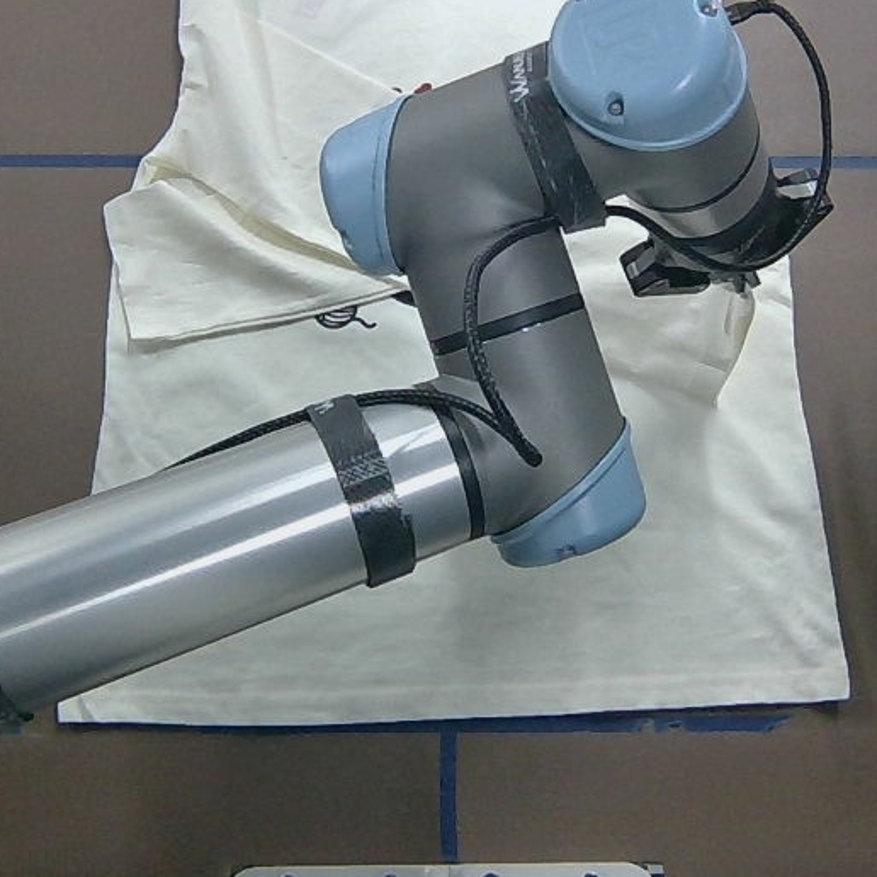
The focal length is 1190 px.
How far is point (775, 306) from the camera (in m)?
0.855
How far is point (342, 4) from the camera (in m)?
0.941
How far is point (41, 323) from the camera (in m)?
0.853
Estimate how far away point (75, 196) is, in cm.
88.8
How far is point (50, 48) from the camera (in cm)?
93.2
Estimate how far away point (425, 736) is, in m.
0.757
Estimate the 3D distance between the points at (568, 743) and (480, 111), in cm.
43.9
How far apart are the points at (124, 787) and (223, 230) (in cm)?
37.4
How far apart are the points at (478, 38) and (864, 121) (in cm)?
30.6
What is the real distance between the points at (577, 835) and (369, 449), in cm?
37.3
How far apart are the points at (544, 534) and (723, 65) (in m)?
0.213
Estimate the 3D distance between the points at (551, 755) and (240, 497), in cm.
36.9
